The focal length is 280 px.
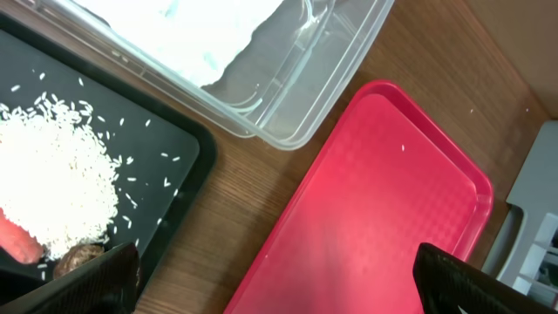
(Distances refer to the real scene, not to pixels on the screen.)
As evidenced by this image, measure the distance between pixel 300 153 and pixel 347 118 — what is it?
0.230 feet

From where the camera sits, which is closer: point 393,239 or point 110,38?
point 110,38

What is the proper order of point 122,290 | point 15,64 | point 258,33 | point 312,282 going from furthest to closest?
point 312,282, point 258,33, point 15,64, point 122,290

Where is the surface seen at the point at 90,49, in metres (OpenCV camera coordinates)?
(-0.154, -0.088, 0.227)

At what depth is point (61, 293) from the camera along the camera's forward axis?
62 millimetres

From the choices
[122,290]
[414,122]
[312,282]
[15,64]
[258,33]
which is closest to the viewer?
[122,290]

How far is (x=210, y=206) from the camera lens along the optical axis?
28.0 cm

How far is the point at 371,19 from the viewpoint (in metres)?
0.204

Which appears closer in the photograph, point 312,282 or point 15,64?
point 15,64

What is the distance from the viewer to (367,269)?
0.358 metres

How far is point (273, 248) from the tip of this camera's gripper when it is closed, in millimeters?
220

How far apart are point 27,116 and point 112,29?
95mm

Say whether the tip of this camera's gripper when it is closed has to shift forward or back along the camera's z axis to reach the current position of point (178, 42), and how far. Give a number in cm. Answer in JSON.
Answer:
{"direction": "forward", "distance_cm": 12.7}

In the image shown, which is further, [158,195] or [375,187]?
[375,187]

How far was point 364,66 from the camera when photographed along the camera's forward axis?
1.086 ft

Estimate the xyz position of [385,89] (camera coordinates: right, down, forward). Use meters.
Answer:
(0.125, -0.081, 0.333)

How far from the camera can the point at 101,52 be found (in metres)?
0.230

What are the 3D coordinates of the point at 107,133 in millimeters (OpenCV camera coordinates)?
(-146, -21, 238)

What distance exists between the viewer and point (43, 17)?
0.215 meters

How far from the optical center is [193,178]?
0.266 metres

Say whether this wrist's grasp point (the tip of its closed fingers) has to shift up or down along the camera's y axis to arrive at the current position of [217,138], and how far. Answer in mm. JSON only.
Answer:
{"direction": "up", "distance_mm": 53}

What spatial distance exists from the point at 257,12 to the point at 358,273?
12.49 inches

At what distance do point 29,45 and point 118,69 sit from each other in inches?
2.38

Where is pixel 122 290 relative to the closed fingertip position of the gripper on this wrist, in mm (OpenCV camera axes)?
(-46, 6, -11)

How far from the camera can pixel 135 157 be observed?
9.77 inches

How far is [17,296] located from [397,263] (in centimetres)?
39.6

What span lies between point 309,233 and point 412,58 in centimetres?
25.4
